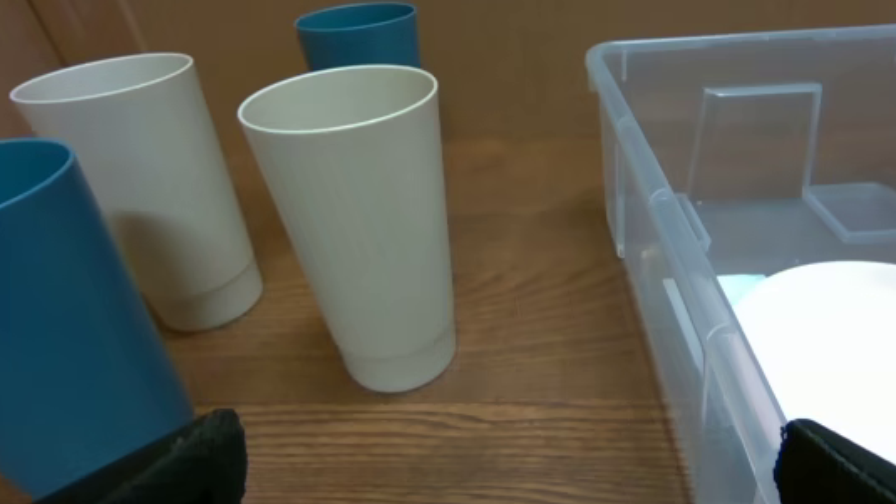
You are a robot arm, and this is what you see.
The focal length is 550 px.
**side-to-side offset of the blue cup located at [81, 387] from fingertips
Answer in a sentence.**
Measured sideways from the fingers, the position of the blue cup located at [81, 387] is 0.176 meters left.

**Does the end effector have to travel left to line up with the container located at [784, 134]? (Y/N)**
N.

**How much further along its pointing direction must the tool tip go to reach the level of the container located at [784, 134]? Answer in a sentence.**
Only counting the approach direction, the container located at [784, 134] is forward of the fingertip plane by 0.355 meters.

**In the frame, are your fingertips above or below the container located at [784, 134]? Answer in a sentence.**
The fingertips appear below the container located at [784, 134] in the frame.

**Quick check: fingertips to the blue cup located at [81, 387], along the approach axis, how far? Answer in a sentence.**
Looking down the gripper's axis, the fingertips are behind the blue cup located at [81, 387] by 0.099 meters.

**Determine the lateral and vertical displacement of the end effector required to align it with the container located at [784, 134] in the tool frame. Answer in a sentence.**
To center the container located at [784, 134] on the tool axis, the gripper moves 0.213 meters right and 0.038 meters down.

